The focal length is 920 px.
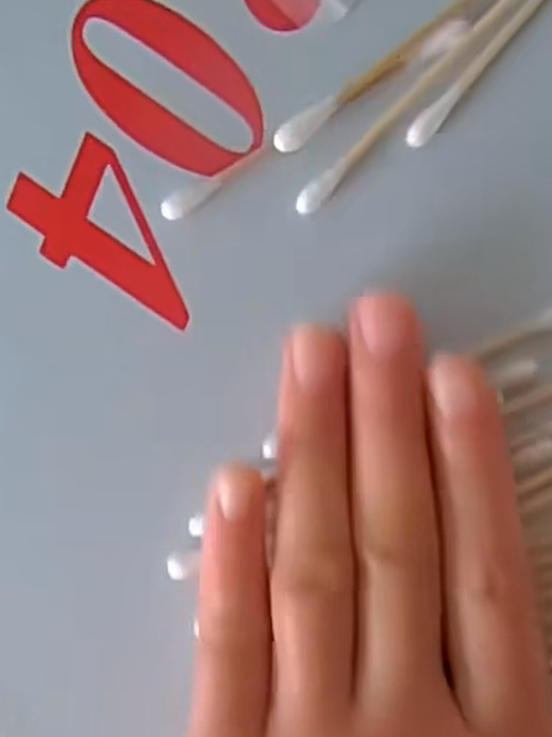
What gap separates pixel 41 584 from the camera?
201 millimetres

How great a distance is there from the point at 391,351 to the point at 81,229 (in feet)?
0.23

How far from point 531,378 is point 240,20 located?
0.10 meters

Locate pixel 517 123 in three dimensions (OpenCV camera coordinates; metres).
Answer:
(0.050, -0.050, 0.193)

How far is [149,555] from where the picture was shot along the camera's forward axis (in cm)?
19.8

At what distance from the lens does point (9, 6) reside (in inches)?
7.80

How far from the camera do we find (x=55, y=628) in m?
0.20

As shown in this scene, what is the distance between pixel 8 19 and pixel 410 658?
6.07 inches

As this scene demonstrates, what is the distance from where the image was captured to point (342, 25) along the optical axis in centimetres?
19.4

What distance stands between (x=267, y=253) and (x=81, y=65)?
5.5 cm

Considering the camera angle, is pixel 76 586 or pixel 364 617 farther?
pixel 76 586

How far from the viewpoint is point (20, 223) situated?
0.653 feet

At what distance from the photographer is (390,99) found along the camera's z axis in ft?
0.63

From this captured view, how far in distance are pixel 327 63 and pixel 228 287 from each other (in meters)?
0.05

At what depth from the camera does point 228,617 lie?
0.18m

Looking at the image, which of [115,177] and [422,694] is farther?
[115,177]

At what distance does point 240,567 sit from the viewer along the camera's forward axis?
0.599ft

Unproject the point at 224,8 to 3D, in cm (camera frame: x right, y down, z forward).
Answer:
(-1.0, -7.4, 19.6)

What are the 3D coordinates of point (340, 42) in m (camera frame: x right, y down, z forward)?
(0.013, -0.066, 0.194)

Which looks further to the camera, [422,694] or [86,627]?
[86,627]

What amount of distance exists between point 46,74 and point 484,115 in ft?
0.30
